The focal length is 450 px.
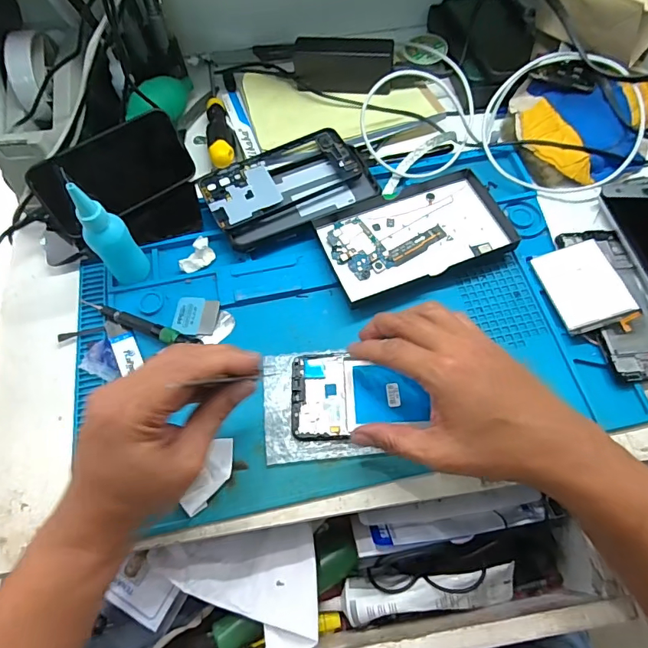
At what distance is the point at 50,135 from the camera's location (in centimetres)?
43.5

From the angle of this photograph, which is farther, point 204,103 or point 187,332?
point 204,103

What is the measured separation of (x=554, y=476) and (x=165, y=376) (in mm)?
243

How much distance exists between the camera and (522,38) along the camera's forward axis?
0.574 metres

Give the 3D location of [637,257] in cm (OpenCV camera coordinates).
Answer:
(30.3, -6.4, 43.6)

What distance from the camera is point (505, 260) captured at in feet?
1.492

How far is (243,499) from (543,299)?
323 mm

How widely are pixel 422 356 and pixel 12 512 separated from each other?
0.345 meters

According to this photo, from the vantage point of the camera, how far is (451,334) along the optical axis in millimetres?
324

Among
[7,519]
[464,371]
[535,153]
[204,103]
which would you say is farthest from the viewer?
[204,103]

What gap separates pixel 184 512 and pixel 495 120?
0.536 meters

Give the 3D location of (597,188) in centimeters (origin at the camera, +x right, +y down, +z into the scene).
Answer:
(28.9, -14.3, 47.8)

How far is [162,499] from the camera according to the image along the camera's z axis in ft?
0.933

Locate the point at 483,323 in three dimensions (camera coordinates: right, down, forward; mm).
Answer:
(150, 0, 424)

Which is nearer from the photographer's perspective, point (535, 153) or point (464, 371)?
point (464, 371)

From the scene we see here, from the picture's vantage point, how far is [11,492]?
1.207ft

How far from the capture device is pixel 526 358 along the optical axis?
16.08 inches

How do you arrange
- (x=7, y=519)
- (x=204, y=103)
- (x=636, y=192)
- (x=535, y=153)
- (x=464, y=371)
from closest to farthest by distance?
1. (x=464, y=371)
2. (x=7, y=519)
3. (x=636, y=192)
4. (x=535, y=153)
5. (x=204, y=103)

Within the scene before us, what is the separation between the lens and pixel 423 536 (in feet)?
1.238

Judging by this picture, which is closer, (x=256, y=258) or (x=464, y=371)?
(x=464, y=371)

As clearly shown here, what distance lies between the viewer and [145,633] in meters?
0.374

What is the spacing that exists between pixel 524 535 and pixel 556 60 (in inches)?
19.68

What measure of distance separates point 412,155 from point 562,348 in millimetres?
253
